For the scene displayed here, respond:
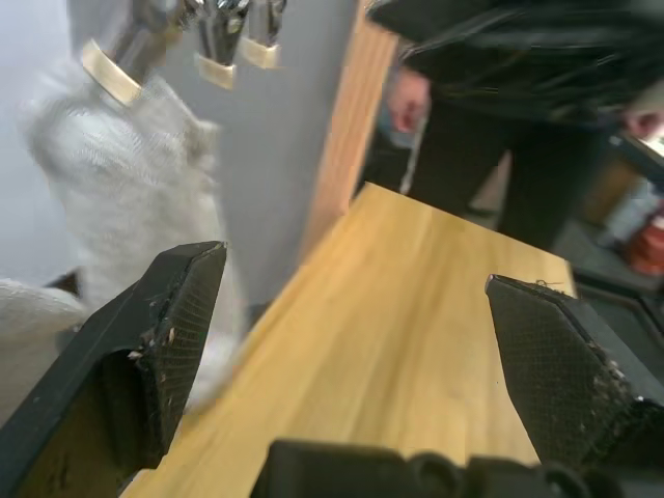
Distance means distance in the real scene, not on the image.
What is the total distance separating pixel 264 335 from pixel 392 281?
141mm

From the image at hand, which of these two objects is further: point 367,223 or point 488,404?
point 367,223

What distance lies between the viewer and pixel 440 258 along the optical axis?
0.443 m

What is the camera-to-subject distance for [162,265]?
0.076 meters

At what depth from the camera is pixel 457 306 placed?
1.262ft

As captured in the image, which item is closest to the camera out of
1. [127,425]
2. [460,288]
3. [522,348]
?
[127,425]

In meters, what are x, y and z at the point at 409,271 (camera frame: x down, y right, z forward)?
(0.027, 0.079, 0.421)

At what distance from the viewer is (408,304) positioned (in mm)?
383

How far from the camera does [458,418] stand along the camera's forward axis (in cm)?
29.1

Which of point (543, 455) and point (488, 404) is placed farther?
point (488, 404)

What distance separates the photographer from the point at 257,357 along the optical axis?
0.317m

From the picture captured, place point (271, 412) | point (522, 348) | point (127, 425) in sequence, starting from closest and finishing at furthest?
point (127, 425) → point (522, 348) → point (271, 412)

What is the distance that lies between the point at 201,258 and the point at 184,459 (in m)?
0.220

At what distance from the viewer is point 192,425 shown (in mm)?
266

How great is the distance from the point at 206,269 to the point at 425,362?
0.917 ft

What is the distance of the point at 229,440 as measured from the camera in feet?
0.858

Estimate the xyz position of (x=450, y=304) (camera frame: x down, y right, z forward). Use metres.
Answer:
(0.056, 0.111, 0.387)

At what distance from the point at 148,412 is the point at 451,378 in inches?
11.60

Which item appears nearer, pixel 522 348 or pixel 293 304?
pixel 522 348

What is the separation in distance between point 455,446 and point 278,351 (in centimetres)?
14.5

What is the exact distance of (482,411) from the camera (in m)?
0.297

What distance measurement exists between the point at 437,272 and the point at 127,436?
0.388 metres

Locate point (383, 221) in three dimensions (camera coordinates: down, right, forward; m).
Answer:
(-0.028, 0.061, 0.495)
